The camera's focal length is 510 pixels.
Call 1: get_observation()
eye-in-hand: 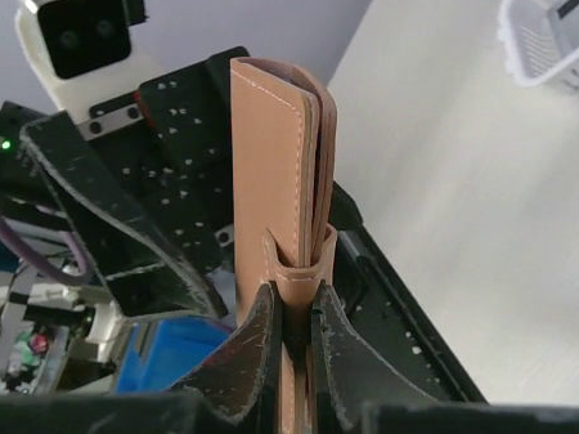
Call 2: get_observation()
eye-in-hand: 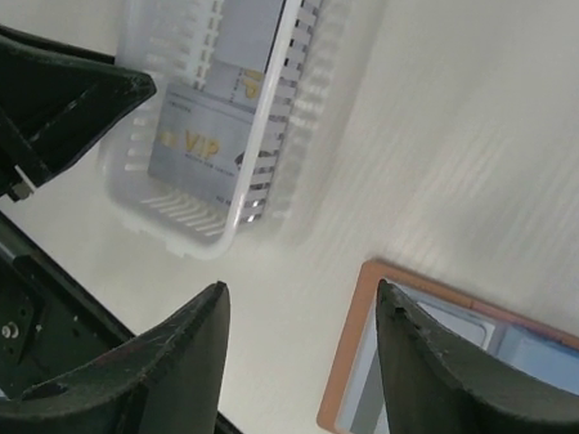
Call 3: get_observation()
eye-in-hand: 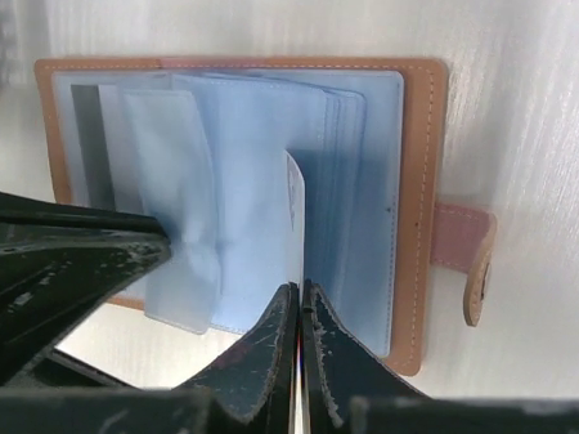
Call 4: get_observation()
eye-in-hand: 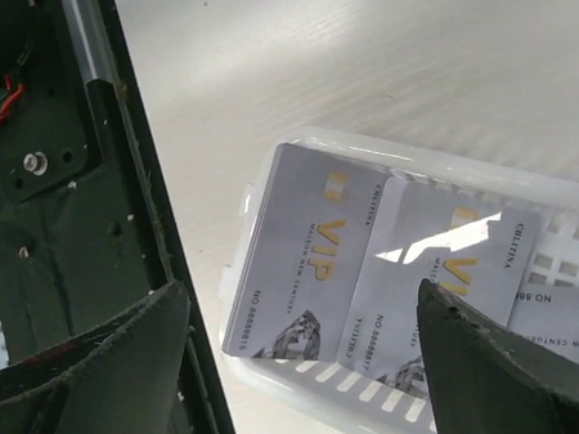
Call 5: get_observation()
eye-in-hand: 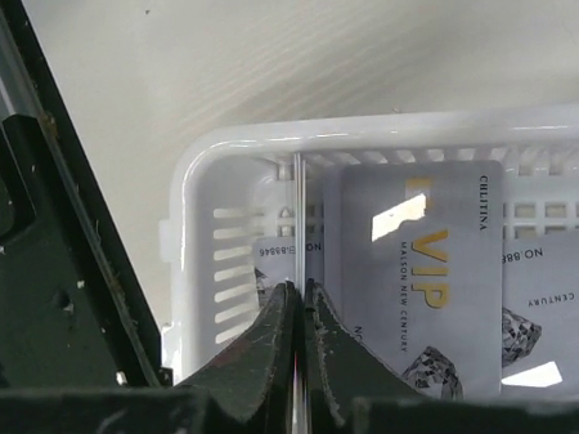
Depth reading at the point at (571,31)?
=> The camera is 6.3in from the point at (571,31).
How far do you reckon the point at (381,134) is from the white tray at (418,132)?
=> Just about 0.4in.
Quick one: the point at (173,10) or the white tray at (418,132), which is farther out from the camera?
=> The point at (173,10) sits farther back.
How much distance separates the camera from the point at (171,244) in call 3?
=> The point at (171,244) in call 3 sits about 7.7in away.
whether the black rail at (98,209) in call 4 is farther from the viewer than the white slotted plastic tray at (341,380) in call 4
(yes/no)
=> Yes
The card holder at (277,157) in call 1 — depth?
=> Roughly 5.0in.
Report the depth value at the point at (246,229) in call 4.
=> The depth is 7.9in.
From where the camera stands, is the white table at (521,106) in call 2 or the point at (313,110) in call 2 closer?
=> The white table at (521,106) in call 2 is closer.
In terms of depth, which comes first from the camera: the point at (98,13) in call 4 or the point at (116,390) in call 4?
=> Should be the point at (116,390) in call 4.
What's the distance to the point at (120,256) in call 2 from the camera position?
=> That's 14.3in.
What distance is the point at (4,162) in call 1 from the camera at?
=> 11.5in.
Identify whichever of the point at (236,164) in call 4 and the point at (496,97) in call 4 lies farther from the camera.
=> My answer is the point at (236,164) in call 4.
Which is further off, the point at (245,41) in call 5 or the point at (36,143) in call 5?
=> It's the point at (36,143) in call 5.
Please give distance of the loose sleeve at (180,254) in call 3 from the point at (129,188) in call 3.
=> Estimated: 1.3in.
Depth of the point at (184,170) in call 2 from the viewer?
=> Looks like 12.4in.
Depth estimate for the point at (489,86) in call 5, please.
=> About 6.7in from the camera.
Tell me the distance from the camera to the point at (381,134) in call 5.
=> 5.6in.
